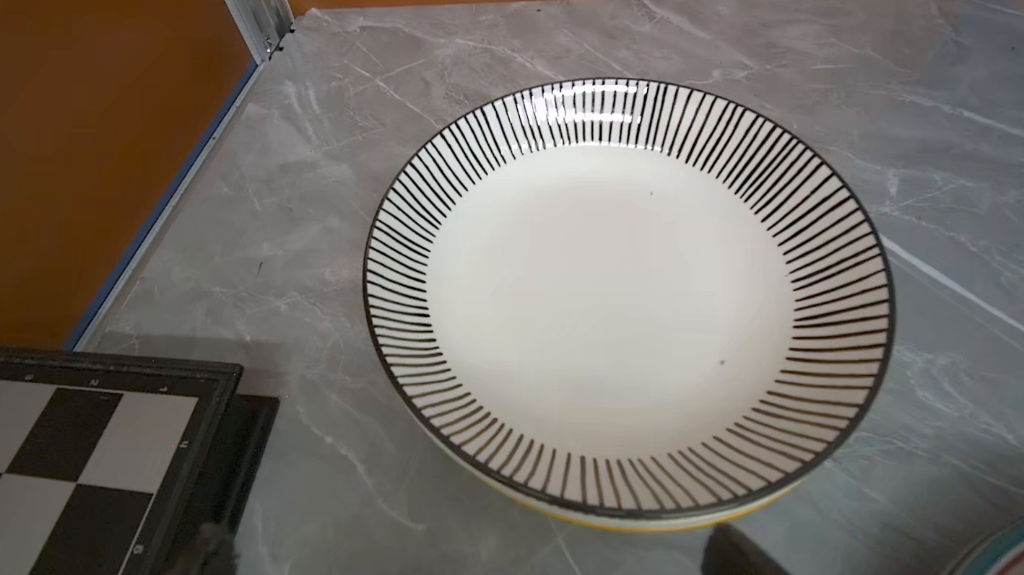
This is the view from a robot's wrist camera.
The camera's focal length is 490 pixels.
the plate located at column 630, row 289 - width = 0.19 m
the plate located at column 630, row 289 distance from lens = 0.22 m
